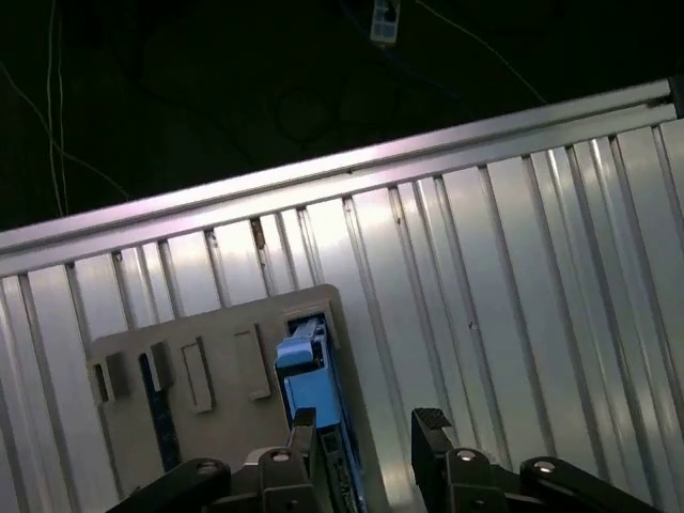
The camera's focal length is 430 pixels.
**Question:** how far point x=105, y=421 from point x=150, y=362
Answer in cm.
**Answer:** 8.1

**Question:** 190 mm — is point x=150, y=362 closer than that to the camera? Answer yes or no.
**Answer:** No.

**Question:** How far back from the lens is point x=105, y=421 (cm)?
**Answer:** 34.7

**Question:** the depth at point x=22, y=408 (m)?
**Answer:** 0.346

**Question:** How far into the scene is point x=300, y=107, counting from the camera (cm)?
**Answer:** 116.7

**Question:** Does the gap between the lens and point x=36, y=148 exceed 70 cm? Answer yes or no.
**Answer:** Yes.

